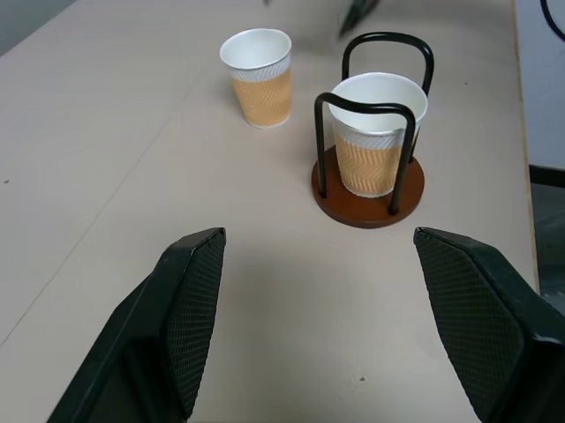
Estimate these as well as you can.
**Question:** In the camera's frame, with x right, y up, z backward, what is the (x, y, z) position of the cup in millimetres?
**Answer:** [-28, 172, -377]

